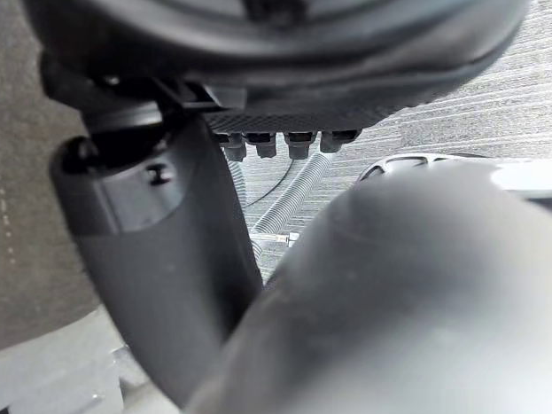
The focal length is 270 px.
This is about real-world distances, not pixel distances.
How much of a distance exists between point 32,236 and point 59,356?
0.192 ft

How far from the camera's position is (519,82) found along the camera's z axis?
0.459m

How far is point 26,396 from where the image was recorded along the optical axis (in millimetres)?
112

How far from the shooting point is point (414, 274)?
2.95 inches

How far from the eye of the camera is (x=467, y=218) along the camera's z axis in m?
0.100

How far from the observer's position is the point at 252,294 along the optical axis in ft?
0.226

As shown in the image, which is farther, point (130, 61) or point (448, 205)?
point (448, 205)

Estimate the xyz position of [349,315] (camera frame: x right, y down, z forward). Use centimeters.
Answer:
(1.8, 2.6, 6.4)

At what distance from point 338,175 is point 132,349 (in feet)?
2.196

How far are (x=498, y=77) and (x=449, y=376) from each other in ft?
2.028

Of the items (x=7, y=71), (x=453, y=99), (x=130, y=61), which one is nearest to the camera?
(x=130, y=61)

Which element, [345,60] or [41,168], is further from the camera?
[41,168]

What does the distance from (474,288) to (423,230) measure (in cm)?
2.5

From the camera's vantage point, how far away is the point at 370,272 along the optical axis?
7.6cm

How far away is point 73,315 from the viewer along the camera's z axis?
0.131m

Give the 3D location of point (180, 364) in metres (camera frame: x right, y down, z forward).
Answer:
(-0.022, 0.037, 0.062)

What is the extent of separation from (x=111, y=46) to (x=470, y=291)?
9.9cm

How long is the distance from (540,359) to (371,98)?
0.078 m

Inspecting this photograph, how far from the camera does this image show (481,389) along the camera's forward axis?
0.059 metres

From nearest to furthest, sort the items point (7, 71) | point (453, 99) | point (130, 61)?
1. point (130, 61)
2. point (7, 71)
3. point (453, 99)

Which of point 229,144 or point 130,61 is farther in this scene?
point 229,144

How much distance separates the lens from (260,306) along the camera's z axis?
7.1cm

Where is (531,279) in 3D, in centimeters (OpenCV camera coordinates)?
(7.9, 2.3, 8.1)
